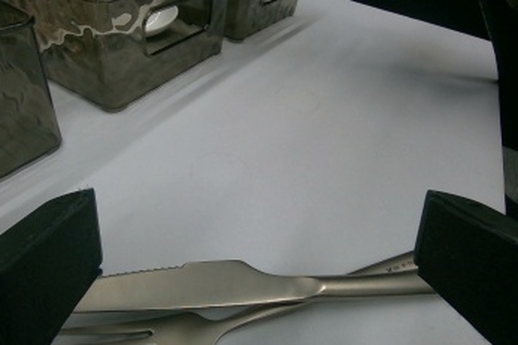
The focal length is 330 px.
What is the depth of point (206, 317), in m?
0.143
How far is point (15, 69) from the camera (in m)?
0.156
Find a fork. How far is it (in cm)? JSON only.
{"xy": [182, 335], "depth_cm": 13.7}
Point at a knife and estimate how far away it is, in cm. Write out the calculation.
Location: (205, 284)
Opposite edges: (252, 267), (254, 303)
Span in the image = sqrt((254 - 252)^2 + (303 - 267)^2) = 36 px
Real span ≈ 1.6 cm
Distance = focal length * real span / span in the image = 330 * 1.6 / 36 = 14.7 cm
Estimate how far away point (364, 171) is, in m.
0.230
